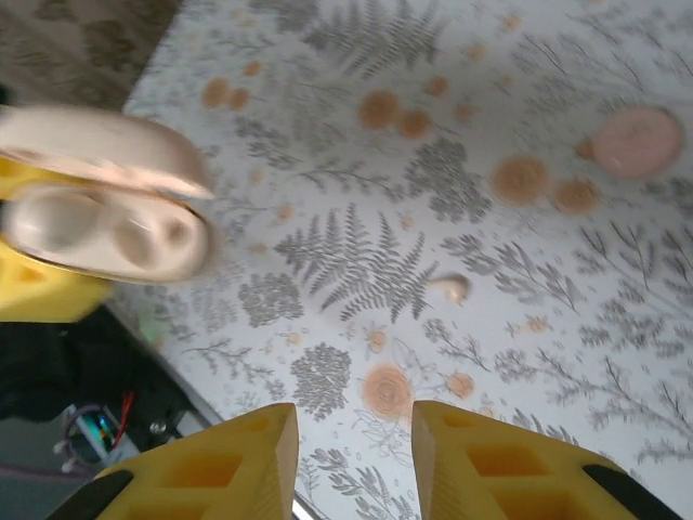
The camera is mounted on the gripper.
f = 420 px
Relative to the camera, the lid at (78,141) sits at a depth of 93 mm.
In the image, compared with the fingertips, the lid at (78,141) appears higher.
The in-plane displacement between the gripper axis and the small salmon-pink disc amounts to 207 mm right and 22 mm up.
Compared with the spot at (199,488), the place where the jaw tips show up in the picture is higher.
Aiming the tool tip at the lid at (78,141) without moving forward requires 62 mm left and 56 mm up.
